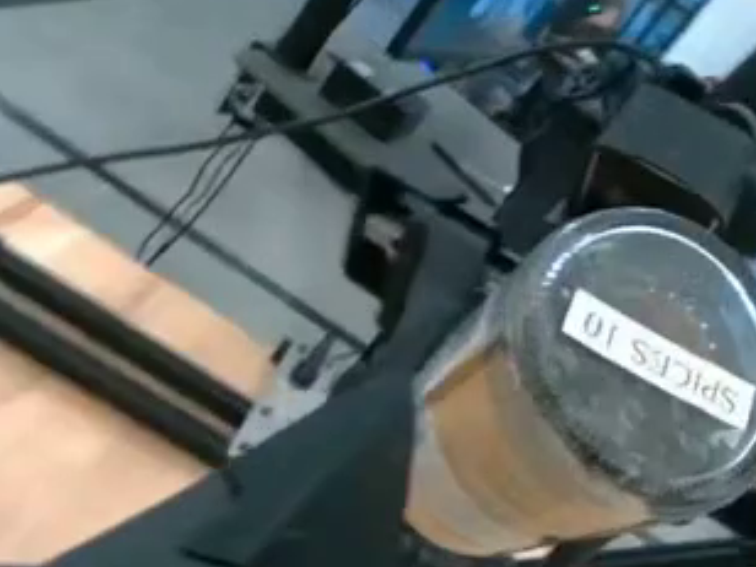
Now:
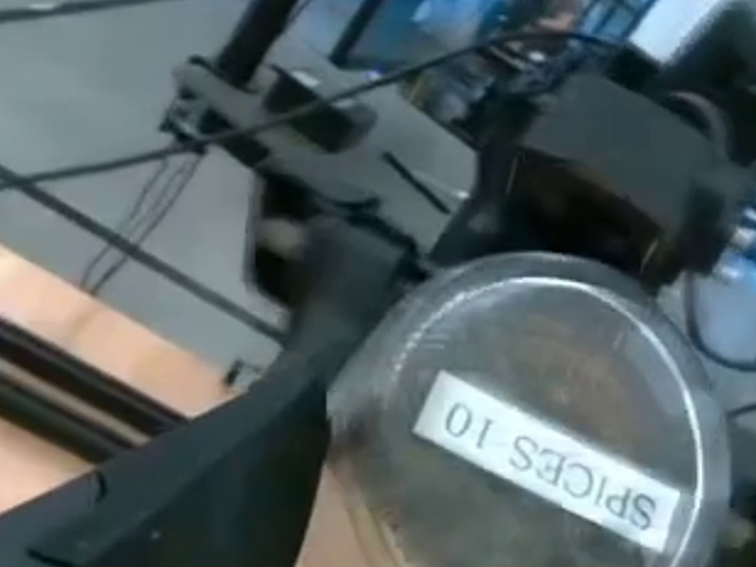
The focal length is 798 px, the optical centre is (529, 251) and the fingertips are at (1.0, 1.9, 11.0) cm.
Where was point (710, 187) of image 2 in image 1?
out of view
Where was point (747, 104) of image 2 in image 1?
out of view
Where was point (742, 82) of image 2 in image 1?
out of view
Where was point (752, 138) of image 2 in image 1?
out of view
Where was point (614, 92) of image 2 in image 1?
[676, 102]
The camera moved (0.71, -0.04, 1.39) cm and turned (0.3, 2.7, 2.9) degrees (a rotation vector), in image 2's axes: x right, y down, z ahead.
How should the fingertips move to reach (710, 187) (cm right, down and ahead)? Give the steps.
Match in image 1: out of view, so can't triangulate
Depth ≈ 20.8 cm
Right of the camera = (x - centre x) × depth / focal length = (710 - 529) × 20.8 / 798 = 4.7 cm
Down from the camera = (y - centre y) × depth / focal length = (187 - 251) × 20.8 / 798 = -1.7 cm
From the fingertips = (right, down, depth) - fingertips = (4.7, -1.7, 20.8) - (1.0, 1.9, 11.0) = (3.7, -3.6, 9.8) cm
Between the fingers? no
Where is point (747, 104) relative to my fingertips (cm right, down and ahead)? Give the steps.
Match in image 1: out of view, so can't triangulate
Depth ≈ 25.3 cm
Right of the camera = (x - centre x) × depth / focal length = (747 - 529) × 25.3 / 798 = 6.9 cm
Down from the camera = (y - centre y) × depth / focal length = (104 - 251) × 25.3 / 798 = -4.7 cm
From the fingertips = (right, down, depth) - fingertips = (6.9, -4.7, 25.3) - (1.0, 1.9, 11.0) = (5.9, -6.6, 14.3) cm
Between the fingers? no
